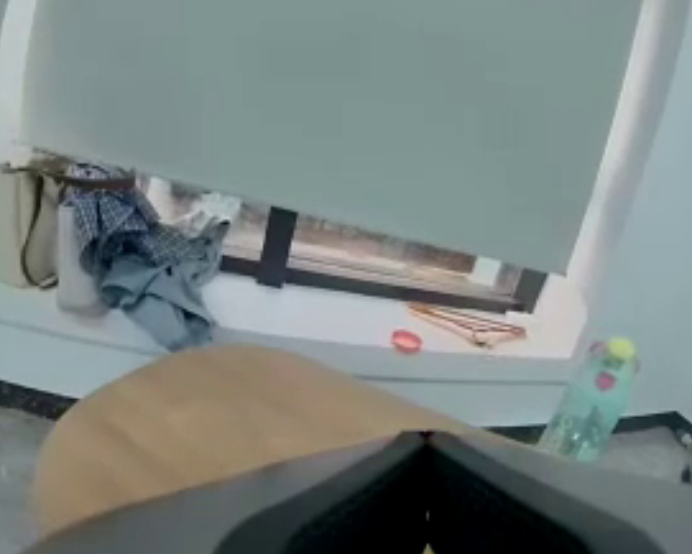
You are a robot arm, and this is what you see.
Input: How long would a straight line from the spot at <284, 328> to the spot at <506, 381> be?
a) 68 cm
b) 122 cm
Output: a
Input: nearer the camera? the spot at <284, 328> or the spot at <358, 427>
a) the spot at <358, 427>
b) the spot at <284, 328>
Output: a
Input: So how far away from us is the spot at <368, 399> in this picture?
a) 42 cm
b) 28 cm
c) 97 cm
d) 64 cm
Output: d
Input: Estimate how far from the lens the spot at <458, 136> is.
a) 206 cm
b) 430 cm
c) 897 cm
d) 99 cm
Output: d
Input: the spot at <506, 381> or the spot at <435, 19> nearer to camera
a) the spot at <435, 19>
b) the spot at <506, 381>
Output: a
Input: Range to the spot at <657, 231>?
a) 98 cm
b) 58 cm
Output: a
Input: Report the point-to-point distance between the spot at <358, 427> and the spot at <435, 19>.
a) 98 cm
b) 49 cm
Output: a
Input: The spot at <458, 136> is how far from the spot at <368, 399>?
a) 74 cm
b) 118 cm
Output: a
